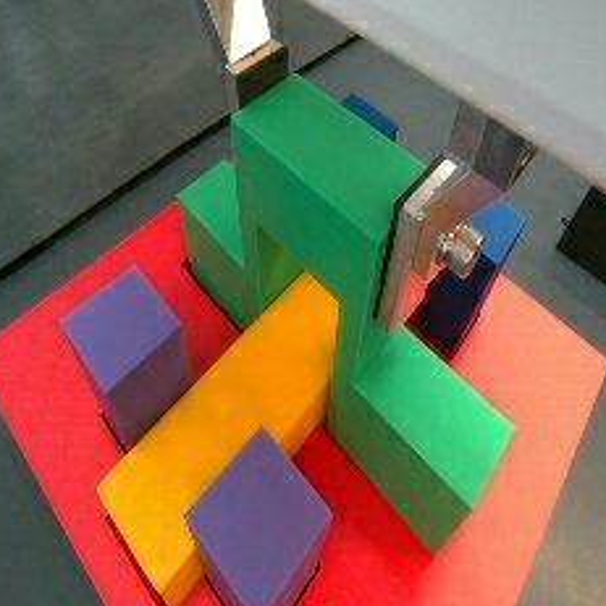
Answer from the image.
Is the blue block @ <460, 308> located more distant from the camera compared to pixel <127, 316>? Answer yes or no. yes
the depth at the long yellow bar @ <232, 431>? 15.2 centimetres from the camera.
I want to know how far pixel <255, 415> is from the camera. Looks like 15.6 centimetres.
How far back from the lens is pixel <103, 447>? Depth: 17.4 centimetres.
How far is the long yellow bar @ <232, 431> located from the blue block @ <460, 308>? Around 11.1 centimetres, point to point.
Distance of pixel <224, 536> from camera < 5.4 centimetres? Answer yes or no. no
